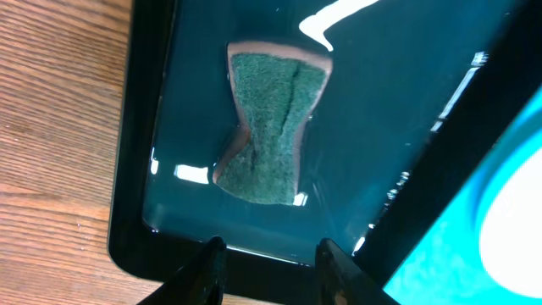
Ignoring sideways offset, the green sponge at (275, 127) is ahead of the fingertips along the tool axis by 0.074 m.
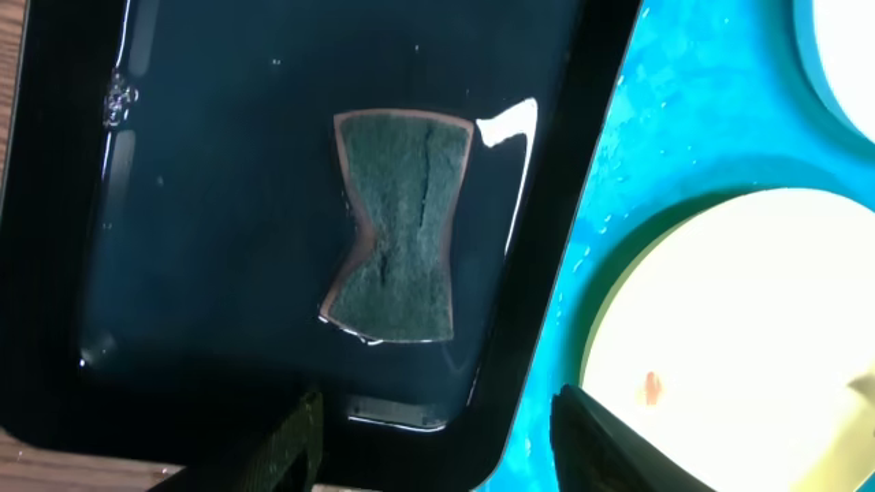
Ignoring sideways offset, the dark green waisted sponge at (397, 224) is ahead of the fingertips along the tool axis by 0.092 m.
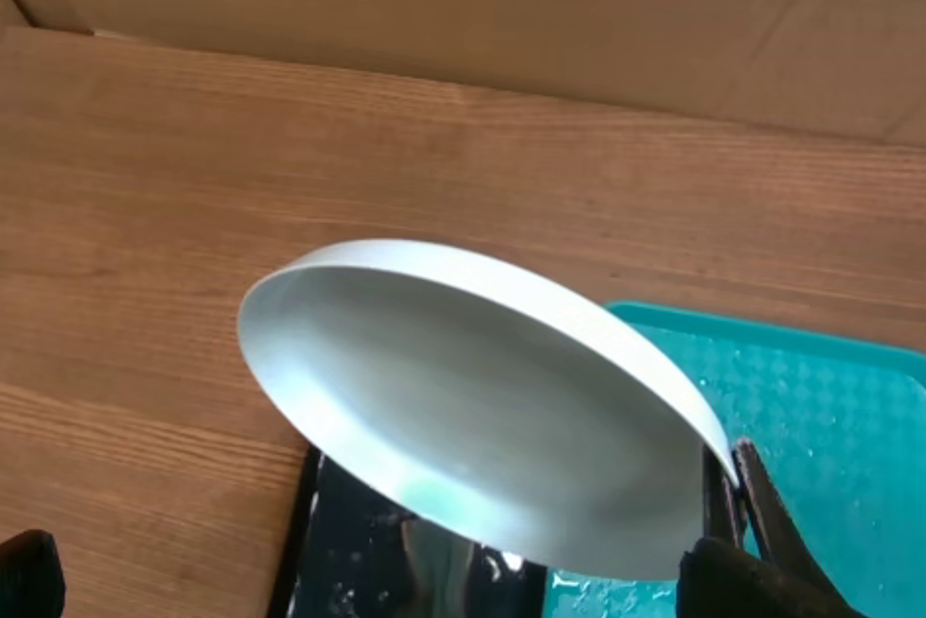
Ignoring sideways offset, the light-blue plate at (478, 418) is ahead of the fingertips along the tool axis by 0.150 m.
